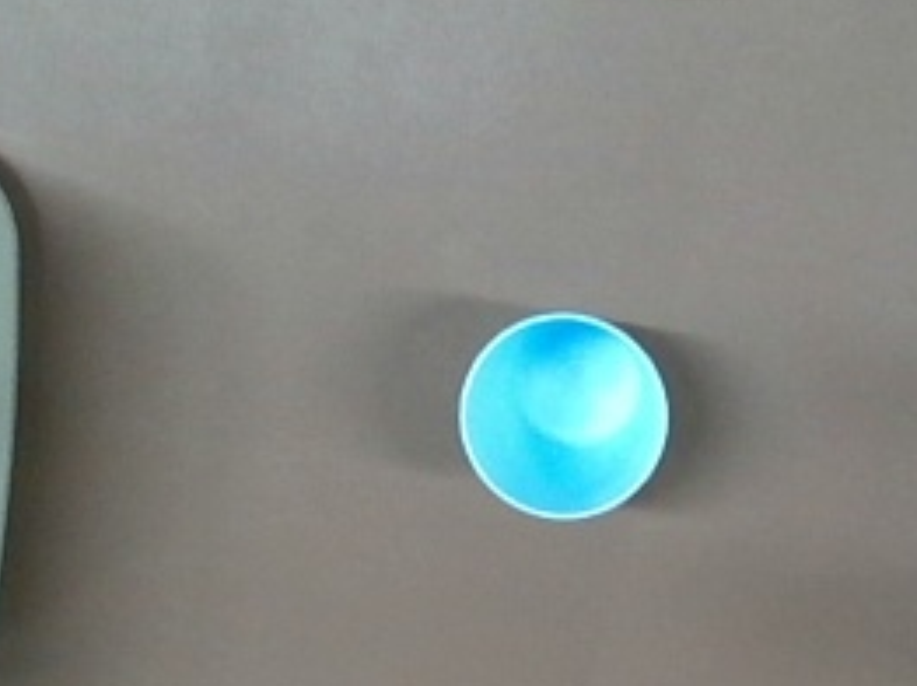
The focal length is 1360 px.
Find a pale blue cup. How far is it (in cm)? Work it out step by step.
Pixel: (565, 400)
Edges: (563, 313), (563, 519)
Size in pixels = 519 - 313 = 206 px
True size ≈ 8.3 cm
Distance from the camera = focal length * true size / size in pixels = 1360 * 8.3 / 206 = 54.8 cm
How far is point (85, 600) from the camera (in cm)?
61.3
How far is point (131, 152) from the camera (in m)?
0.571
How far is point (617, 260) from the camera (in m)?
0.570
